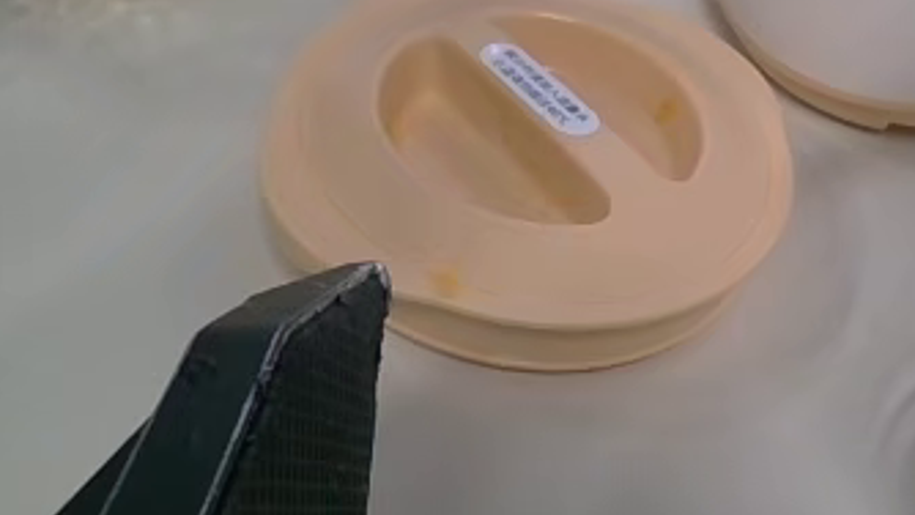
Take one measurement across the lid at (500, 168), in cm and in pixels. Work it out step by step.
Physical span ≈ 12.6 cm
Opposite edges: (271, 116), (778, 233)
Span in pixels = √((778 − 271)² + (233 − 116)²) = 520 px
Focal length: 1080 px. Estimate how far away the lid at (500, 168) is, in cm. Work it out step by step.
Distance from the camera = focal length × physical span ÷ span in pixels = 1080 × 12.6 ÷ 520 = 26.2 cm
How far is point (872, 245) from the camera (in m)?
0.290
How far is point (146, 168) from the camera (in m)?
0.260
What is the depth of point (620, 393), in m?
0.238
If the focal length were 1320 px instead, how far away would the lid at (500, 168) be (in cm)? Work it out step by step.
Distance from the camera = focal length × physical span ÷ span in pixels = 1320 × 12.6 ÷ 520 = 32.0 cm
